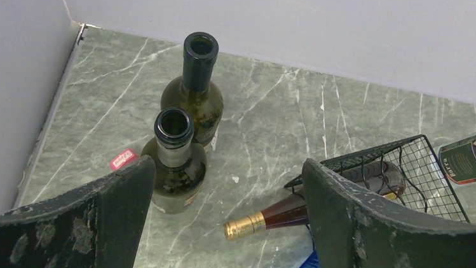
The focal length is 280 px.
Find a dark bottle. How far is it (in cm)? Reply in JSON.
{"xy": [191, 93], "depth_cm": 27.8}
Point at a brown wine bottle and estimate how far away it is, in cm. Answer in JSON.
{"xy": [285, 214], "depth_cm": 42.8}
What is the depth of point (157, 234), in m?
0.429
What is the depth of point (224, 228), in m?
0.453
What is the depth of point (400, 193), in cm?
47.2
